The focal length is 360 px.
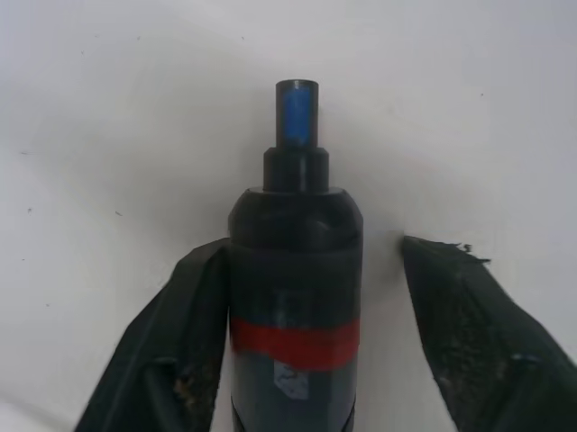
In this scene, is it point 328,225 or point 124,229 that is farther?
point 124,229

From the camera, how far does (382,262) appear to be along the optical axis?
0.100m

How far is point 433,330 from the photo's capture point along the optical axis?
0.263ft

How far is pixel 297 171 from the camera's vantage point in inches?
3.32

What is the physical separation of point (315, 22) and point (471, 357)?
86 millimetres

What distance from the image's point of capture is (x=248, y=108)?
96mm

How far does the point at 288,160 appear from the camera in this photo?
85 mm

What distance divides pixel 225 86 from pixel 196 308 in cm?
6.0

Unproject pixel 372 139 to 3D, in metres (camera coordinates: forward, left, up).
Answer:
(0.096, -0.023, 0.022)

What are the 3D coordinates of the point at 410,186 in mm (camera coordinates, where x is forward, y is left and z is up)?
(98, -34, 9)

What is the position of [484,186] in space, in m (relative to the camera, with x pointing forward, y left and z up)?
(0.097, -0.054, 0.009)

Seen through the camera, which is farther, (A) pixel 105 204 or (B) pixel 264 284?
(A) pixel 105 204

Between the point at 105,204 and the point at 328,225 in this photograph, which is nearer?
the point at 328,225

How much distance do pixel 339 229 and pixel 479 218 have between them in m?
0.045

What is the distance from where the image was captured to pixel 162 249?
105mm

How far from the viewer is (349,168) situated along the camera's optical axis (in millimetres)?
97

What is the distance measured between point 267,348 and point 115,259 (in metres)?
0.057

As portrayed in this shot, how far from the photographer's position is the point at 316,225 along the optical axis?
3.13 inches

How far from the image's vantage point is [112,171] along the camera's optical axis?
4.10 inches

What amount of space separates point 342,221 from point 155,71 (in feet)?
0.219

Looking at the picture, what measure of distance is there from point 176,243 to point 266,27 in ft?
0.213
